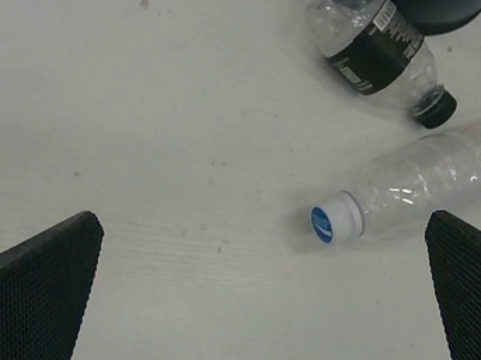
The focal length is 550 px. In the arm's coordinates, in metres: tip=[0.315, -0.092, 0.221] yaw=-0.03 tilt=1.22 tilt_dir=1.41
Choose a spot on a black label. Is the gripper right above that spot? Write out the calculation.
Black label: at (382, 51)
Spot straight below the gripper: (152, 315)
Gap right in the image ≈ 0.134 m
Gap up in the image ≈ 0.176 m
Image right, in the arm's axes = (cos(yaw), sin(yaw)) = (cos(-0.03), sin(-0.03)) = (1.000, -0.030)
Image up, in the arm's axes = (-sin(yaw), cos(yaw)) = (0.030, 1.000)
Move = gap right × image right + gap up × image up = 0.134 × (1.000, -0.030) + 0.176 × (0.030, 1.000) = (0.139, 0.172) m
Goal = tip + move = (0.315, -0.092) + (0.139, 0.172) = (0.454, 0.080) m
Distance to move = √(0.139² + 0.172²) = 0.221 m
Lined up (within 0.02 m)? 0.221 ≥ 0.02, so no
